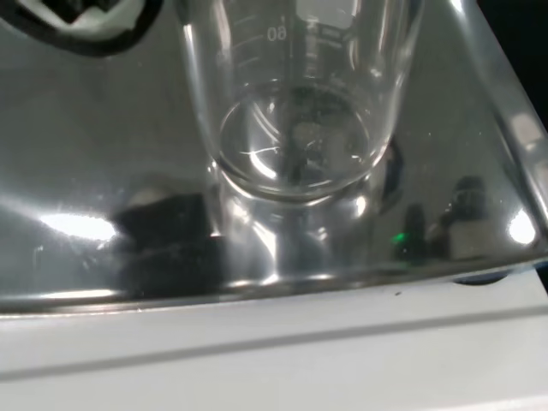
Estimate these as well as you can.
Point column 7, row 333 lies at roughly 117 millimeters from the camera.
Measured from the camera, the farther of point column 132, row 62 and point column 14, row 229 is point column 132, row 62.
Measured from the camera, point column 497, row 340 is 119 millimeters away.
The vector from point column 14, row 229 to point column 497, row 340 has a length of 115 millimeters.
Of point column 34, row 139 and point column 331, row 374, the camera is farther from point column 34, row 139.
